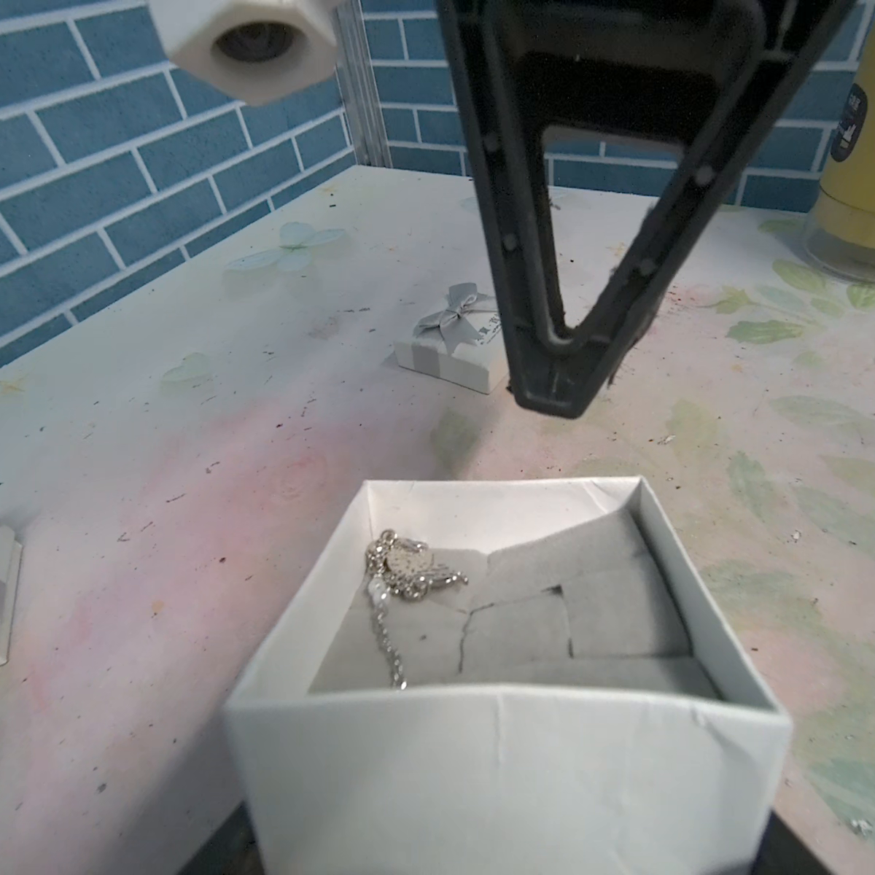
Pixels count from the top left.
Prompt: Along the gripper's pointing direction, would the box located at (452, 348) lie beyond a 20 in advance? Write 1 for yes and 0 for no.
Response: 0

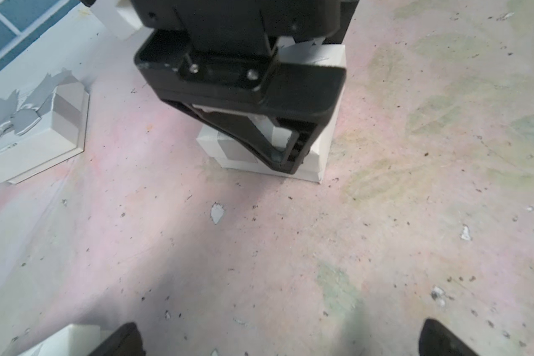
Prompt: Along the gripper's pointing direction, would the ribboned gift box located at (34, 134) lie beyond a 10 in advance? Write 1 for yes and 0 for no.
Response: 0

